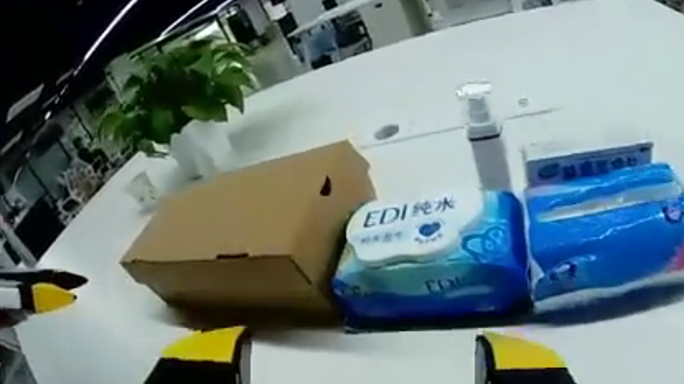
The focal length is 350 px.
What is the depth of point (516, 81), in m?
0.50
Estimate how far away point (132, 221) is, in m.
0.74
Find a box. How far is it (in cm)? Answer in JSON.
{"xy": [249, 241], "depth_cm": 26.5}
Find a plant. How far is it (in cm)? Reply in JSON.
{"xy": [190, 81], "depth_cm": 65.0}
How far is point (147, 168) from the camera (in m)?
1.15
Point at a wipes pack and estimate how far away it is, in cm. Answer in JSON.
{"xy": [442, 254], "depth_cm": 21.7}
